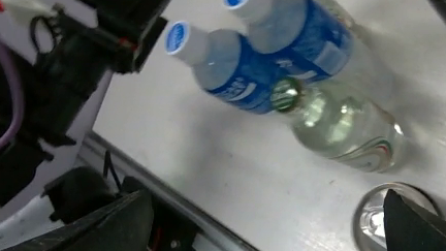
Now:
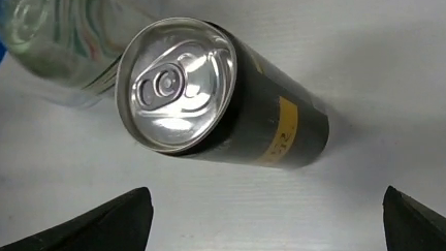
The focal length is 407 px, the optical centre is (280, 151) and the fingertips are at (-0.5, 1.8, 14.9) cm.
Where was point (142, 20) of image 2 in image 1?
[369, 112]
